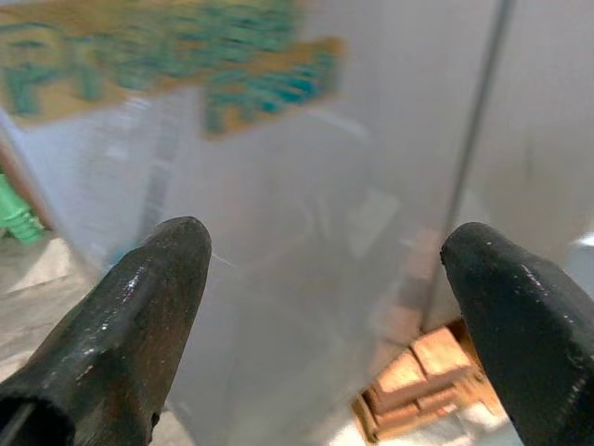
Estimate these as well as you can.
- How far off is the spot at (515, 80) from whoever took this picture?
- 449 mm
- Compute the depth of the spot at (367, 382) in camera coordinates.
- 758 mm
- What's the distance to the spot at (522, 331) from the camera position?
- 69 mm
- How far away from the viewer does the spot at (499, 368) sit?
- 76 mm
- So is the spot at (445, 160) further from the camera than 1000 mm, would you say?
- No
